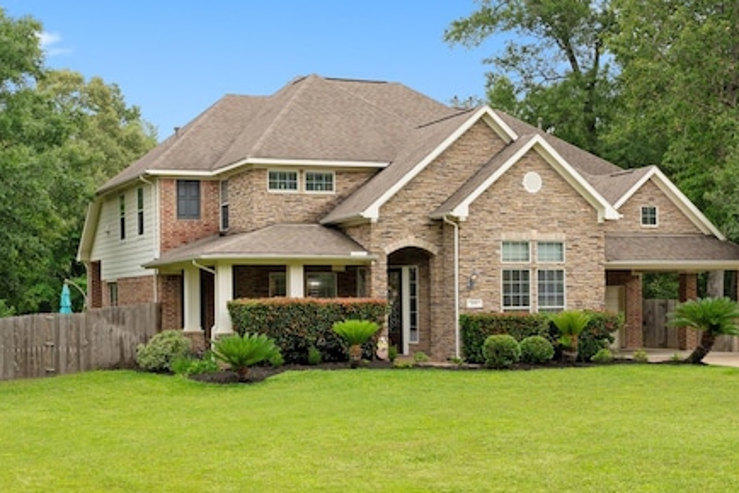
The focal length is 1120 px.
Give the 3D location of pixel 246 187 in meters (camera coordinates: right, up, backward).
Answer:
(-3.25, 1.55, -29.68)

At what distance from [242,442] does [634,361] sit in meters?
14.1

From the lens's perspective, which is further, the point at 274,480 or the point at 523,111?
the point at 523,111

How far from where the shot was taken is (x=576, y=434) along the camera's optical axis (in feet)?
46.8

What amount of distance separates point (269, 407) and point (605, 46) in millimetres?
27957

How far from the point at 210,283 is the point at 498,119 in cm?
894

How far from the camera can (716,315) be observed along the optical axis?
80.8 ft

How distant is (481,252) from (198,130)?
10.7 meters

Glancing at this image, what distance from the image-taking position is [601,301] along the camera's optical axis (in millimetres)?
28228

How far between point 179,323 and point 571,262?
11.0m

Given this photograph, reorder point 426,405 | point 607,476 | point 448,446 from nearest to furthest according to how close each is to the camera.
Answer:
point 607,476
point 448,446
point 426,405

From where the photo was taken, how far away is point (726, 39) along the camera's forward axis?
35.7 metres

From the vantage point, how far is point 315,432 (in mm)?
15161

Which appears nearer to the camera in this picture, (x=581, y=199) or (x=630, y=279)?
(x=581, y=199)

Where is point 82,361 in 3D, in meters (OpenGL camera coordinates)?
(-6.82, -2.74, -26.88)

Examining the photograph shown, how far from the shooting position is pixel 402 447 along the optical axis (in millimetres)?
13533

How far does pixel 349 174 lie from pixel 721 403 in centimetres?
1460

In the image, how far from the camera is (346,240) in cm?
2764

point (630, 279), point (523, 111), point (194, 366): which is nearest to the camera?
point (194, 366)

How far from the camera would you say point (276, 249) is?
26.6 m

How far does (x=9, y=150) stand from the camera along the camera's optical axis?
32.8 metres

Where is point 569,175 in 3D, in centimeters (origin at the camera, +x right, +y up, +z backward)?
(496, 175, -2766)

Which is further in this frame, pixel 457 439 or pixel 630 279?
pixel 630 279
